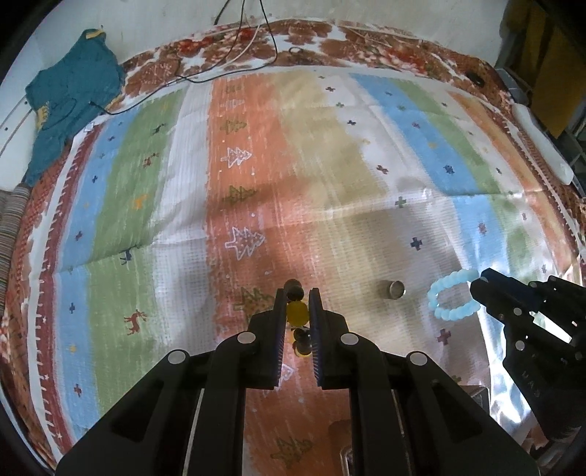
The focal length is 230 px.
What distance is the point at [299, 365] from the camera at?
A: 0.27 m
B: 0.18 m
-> B
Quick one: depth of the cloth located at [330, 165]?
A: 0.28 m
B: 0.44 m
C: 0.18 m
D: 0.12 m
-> A
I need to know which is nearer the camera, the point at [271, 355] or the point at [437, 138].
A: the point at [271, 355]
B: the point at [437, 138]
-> A
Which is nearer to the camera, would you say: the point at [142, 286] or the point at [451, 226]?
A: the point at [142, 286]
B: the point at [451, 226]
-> A
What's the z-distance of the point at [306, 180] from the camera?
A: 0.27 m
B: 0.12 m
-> A
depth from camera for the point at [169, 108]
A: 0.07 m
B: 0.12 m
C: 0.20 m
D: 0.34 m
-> D
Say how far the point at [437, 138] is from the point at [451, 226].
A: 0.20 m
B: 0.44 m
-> A
